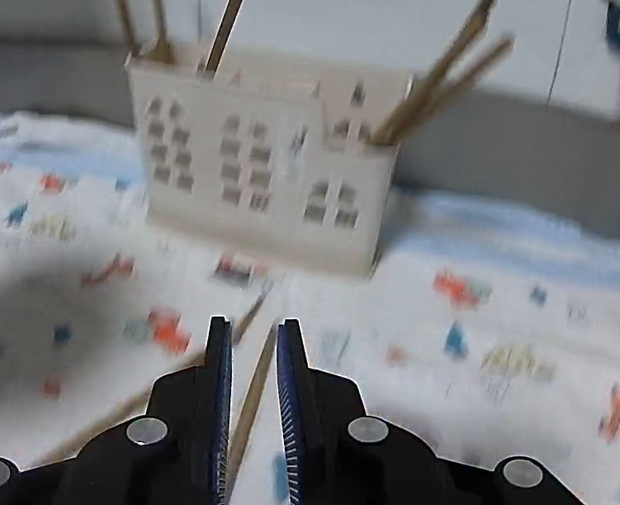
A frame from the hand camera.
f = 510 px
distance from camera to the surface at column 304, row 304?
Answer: 35.8 cm
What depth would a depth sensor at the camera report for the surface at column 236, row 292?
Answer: 36.1 cm
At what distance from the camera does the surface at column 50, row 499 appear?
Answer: 6.6 cm
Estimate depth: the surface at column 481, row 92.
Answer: 41.1 cm
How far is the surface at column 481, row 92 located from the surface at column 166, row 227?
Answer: 29.4 cm
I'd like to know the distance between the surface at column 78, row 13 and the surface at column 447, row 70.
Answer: 39.5 cm
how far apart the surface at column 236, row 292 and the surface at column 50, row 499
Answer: 29.6 cm
